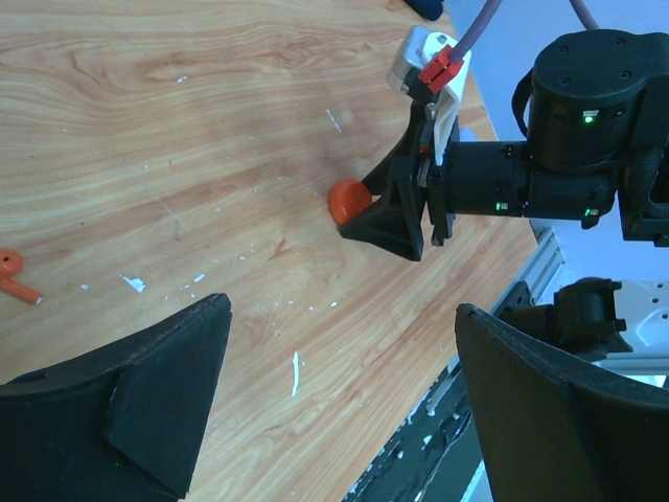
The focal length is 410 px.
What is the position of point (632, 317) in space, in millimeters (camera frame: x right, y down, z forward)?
(309, 66, 427)

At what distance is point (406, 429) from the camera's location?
15.54 inches

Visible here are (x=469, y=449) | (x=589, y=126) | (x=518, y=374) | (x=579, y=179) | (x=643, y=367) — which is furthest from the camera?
(x=643, y=367)

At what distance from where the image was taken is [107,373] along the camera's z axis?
0.249 feet

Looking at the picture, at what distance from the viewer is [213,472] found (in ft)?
0.865

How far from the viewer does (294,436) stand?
309 millimetres

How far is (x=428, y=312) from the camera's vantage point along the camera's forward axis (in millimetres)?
456

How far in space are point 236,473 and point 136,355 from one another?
8.88 inches

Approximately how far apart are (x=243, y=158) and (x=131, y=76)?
0.094 m

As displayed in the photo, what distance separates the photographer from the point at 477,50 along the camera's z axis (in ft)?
2.402

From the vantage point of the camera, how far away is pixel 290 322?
32.8 cm

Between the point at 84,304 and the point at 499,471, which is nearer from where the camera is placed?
the point at 499,471

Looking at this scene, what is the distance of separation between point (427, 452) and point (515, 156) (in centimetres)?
29.6

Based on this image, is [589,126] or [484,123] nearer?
[589,126]

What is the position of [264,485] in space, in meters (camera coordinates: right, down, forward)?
(-0.054, 0.163, 0.285)

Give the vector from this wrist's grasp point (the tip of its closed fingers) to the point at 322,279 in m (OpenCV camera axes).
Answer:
(-0.016, 0.003, 0.212)

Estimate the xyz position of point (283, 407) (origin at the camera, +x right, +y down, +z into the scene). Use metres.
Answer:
(-0.043, 0.116, 0.309)

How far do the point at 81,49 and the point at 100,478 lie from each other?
283 millimetres

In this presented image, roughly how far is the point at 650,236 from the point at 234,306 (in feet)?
0.933

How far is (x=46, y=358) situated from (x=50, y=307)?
27 mm

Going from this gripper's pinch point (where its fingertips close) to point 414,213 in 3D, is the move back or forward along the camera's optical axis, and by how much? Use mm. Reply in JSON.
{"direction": "forward", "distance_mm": 151}

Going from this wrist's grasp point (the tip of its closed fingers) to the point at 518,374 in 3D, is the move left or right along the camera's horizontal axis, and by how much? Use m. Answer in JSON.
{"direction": "right", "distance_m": 0.041}

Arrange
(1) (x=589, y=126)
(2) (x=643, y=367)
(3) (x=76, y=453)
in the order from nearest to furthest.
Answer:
1. (3) (x=76, y=453)
2. (1) (x=589, y=126)
3. (2) (x=643, y=367)

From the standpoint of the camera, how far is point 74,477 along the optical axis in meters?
0.068

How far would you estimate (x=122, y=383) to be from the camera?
0.078m

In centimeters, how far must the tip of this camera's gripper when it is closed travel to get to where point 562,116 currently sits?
16.8

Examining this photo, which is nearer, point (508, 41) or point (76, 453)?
point (76, 453)
